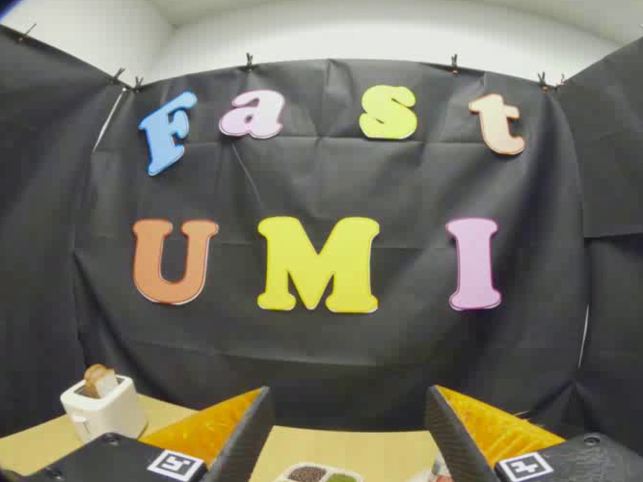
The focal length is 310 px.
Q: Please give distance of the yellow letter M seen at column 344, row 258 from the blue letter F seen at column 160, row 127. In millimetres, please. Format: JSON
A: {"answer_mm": 860}
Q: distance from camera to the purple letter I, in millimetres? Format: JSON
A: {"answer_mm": 868}
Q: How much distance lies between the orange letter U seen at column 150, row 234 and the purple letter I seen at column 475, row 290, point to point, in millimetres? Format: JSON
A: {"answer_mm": 1027}
